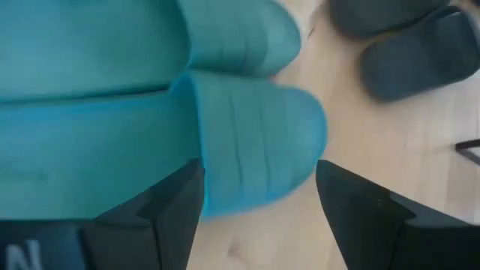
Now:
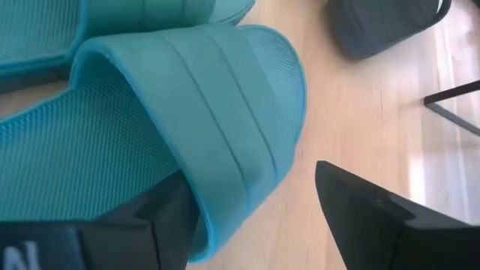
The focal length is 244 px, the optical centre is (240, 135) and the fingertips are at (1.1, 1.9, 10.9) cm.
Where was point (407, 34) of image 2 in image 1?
[437, 84]
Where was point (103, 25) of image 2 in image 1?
[198, 62]
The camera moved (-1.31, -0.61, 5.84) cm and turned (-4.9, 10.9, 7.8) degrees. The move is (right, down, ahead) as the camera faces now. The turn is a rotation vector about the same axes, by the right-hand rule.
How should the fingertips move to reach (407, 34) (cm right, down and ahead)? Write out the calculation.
Match in image 1: (437, 84)
Lens distortion: small
Corrected for the turn = (437, 84) rotated by (4.9, -10.9, -7.8) degrees = (365, 48)
Parallax in x = 365 - 407 = -42 px
Pixels from centre = 365 - 240 = 125 px
Depth = (focal length * move right - pixels from centre * move ahead) / parallax = (244 * (-1.31) - 125 * 5.84) / (-42) = (-319.64 - 730) / (-42) = -1049.64 / (-42) = 25.0 cm
Right of the camera ~ 17.4 cm
Down from the camera ~ -10.6 cm
Offset = (right, down, depth) - fingertips = (17.4, -10.6, 25.0) - (1.1, 1.9, 10.9) = (16.3, -12.5, 14.1) cm
If I closed now, would that point be between the fingertips? no
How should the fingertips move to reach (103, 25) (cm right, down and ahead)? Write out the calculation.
Match in image 1: (198, 62)
Lens distortion: small
Corrected for the turn = (198, 62) rotated by (4.9, -10.9, -7.8) degrees = (134, 44)
Parallax in x = 134 - 103 = 31 px
Pixels from centre = 134 - 240 = -106 px
Depth = (focal length * move right - pixels from centre * move ahead) / parallax = (244 * (-1.31) - (-106) * 5.84) / 31 = (-319.64 - (-619.04)) / 31 = 299.4 / 31 = 9.7 cm
Right of the camera = (x - centre x) * depth / focal length = (103 - 240) * 9.7 / 244 = -5.4 cm
Down from the camera = (y - centre y) * depth / focal length = (25 - 135) * 9.7 / 244 = -4.4 cm
Offset = (right, down, depth) - fingertips = (-5.4, -4.4, 9.7) - (1.1, 1.9, 10.9) = (-6.5, -6.3, -1.2) cm
If I closed now, would that point be between the fingertips? no
